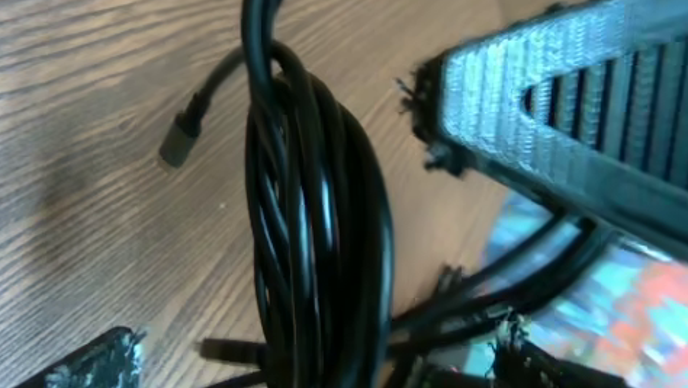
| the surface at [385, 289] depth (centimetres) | 9.0 |
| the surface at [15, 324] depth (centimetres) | 18.7 |
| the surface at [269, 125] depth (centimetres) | 10.2 |
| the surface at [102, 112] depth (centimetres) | 22.0 |
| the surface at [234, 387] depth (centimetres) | 27.7 |
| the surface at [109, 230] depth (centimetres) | 22.1 |
